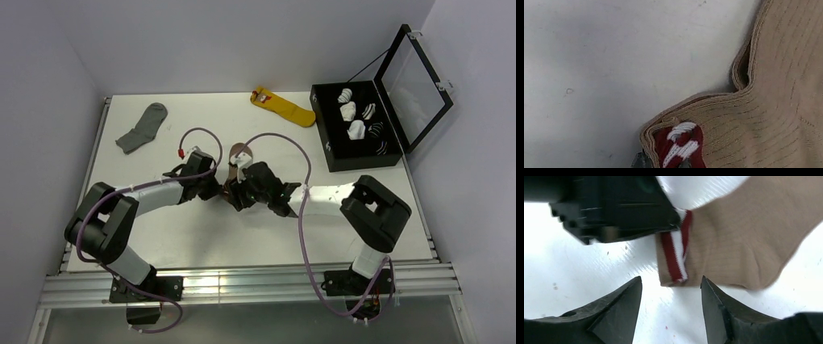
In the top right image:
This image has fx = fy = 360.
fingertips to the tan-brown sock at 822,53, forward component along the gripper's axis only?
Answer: 59 mm.
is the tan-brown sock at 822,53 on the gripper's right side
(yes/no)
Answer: Yes.
